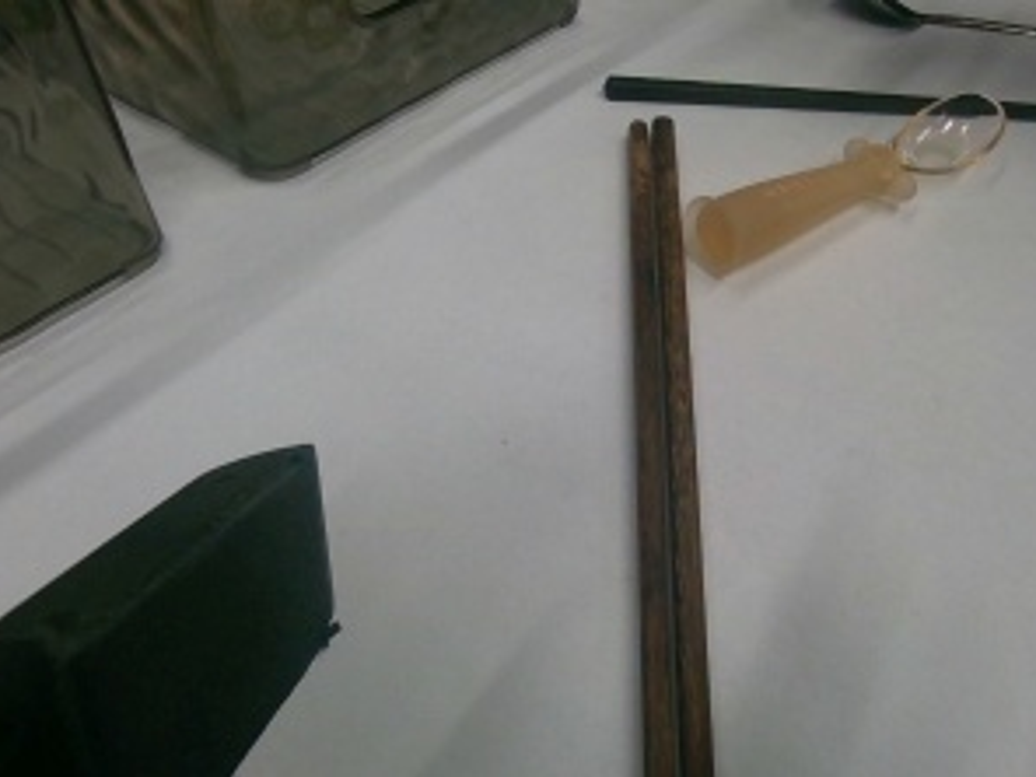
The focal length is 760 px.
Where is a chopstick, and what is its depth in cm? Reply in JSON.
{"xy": [670, 544], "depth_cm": 14.7}
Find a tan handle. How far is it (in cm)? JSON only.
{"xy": [757, 218], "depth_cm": 19.6}
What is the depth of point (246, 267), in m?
0.182
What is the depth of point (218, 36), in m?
0.172
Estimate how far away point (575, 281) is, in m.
0.194
